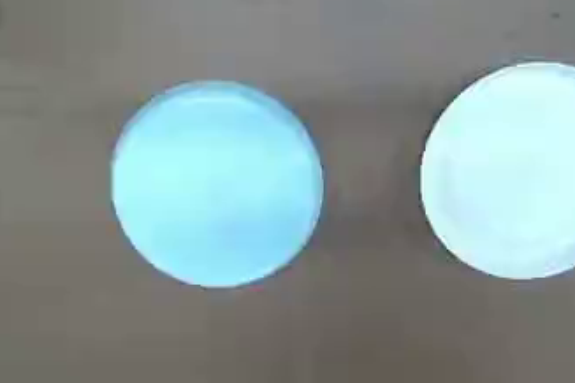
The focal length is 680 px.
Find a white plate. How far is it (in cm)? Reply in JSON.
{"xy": [535, 171], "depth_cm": 57.6}
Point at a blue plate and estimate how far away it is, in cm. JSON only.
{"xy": [217, 181], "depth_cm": 55.8}
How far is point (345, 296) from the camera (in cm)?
61.5
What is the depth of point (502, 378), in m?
0.638
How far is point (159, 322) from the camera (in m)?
0.626
